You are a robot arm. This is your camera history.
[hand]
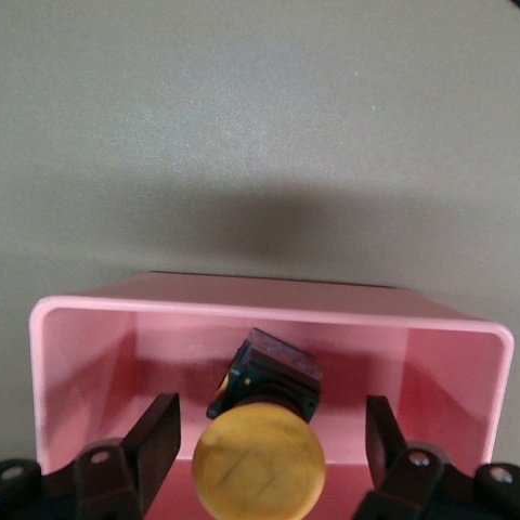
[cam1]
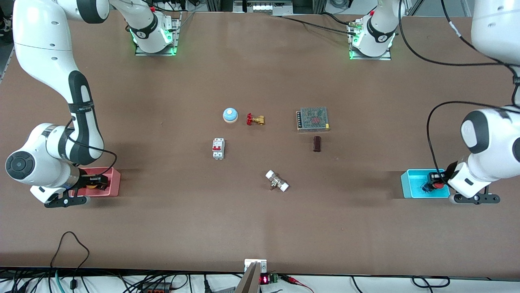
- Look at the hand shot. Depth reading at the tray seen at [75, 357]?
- 13.4 cm
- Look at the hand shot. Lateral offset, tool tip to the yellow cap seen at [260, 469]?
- Left 0.2 cm
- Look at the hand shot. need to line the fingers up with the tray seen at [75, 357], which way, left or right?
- Left
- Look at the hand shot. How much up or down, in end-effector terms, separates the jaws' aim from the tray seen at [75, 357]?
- Up 3.2 cm
